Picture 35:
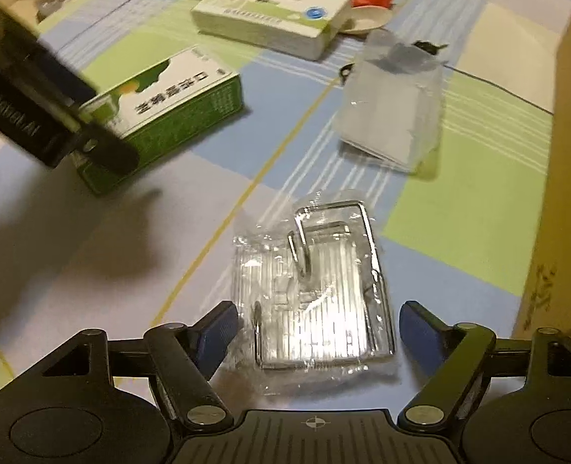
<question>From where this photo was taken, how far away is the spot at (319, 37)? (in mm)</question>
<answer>249 mm.</answer>
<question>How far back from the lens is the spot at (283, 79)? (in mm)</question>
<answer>255 mm.</answer>
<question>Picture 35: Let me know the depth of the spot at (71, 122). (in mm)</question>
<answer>120 mm.</answer>
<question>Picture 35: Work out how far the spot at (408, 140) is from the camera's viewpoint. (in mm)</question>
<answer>221 mm.</answer>
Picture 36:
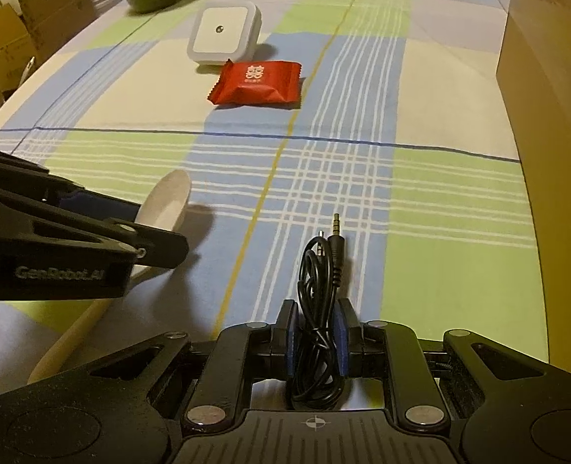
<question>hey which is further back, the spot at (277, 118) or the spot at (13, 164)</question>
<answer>The spot at (277, 118).</answer>
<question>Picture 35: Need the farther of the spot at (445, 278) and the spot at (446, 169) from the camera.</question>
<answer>The spot at (446, 169).</answer>
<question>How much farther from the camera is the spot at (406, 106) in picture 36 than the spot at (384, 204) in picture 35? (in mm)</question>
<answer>64 mm.</answer>
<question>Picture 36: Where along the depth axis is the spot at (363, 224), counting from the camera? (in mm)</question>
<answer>203 mm.</answer>
